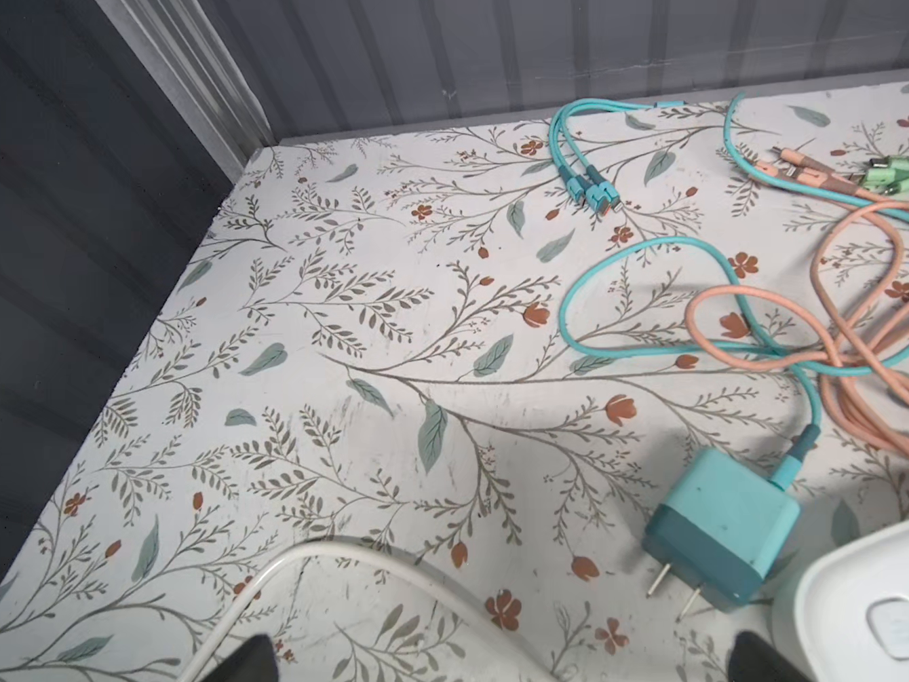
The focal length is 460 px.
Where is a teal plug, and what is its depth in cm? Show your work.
Location: (719, 528)
Endpoints: (687, 584), (752, 472)
Span in pixels = sqrt((752 - 687)**2 + (584 - 472)**2) = 129 px
Actual span ~ 4.8 cm
Depth = focal length * actual span / span in pixels = 460 * 4.8 / 129 = 17.1 cm
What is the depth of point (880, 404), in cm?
20.6
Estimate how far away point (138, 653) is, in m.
0.220
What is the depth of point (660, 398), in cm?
22.8
